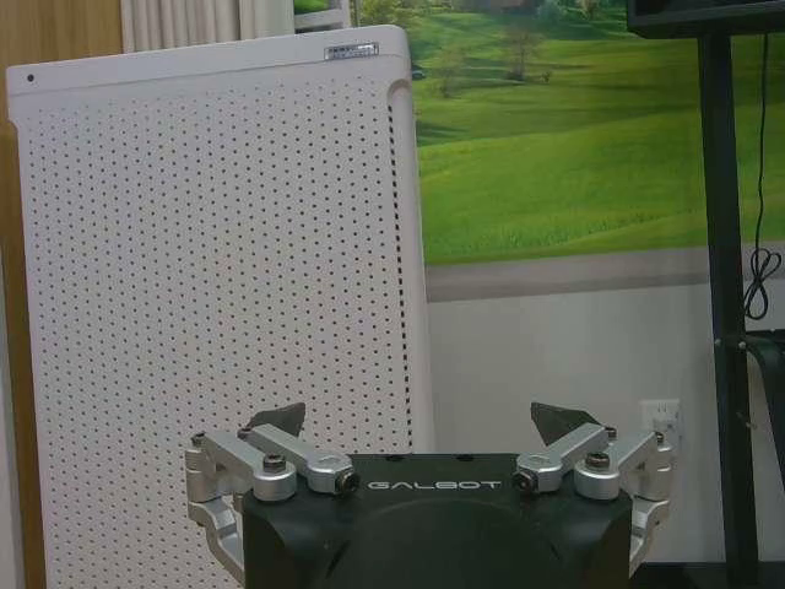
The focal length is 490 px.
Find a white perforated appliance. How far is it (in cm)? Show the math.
Pixel: (218, 193)
Edge pixels: (31, 329), (423, 297)
Size in pixels = sqrt((423 - 31)**2 + (329 - 297)**2) = 393 px
Physical size ~ 53.7 cm
Depth = focal length * physical size / size in pixels = 490 * 53.7 / 393 = 67.0 cm
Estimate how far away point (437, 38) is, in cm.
111.2
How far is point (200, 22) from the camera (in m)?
1.008
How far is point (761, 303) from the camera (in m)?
0.954
